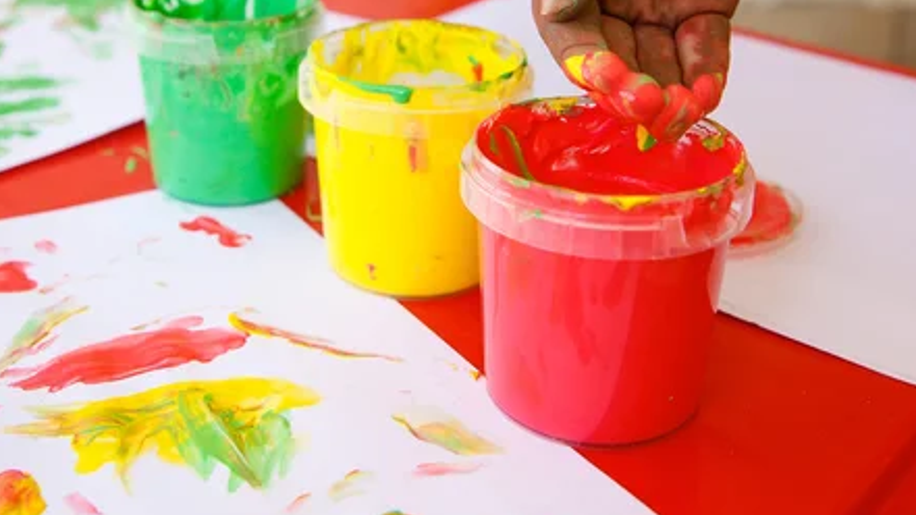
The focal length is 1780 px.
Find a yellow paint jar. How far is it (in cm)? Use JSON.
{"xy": [403, 146], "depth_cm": 66.0}
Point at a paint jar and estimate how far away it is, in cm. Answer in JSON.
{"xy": [601, 266], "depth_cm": 57.6}
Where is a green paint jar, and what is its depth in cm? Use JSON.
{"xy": [225, 84], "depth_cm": 74.0}
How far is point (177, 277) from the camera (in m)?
0.690
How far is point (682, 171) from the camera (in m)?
0.628
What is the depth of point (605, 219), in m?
0.570
